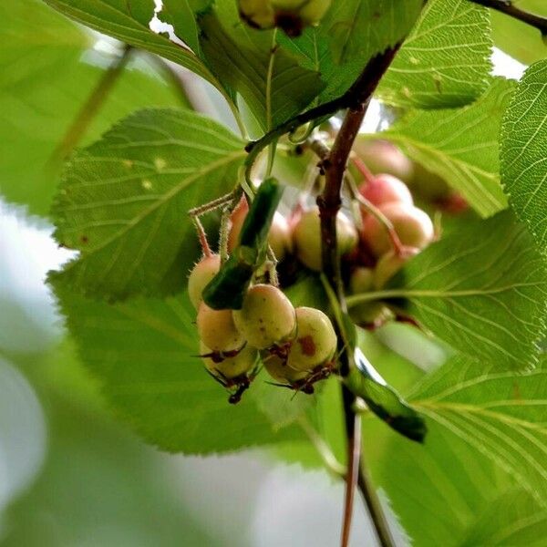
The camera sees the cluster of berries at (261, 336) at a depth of 10 inches.
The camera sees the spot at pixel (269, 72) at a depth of 10 inches.
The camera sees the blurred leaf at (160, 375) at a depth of 14 inches.
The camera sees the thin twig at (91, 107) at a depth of 15 inches.
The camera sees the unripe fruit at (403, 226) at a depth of 13 inches.
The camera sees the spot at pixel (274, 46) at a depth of 10 inches.
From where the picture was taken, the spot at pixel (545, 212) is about 11 inches away.
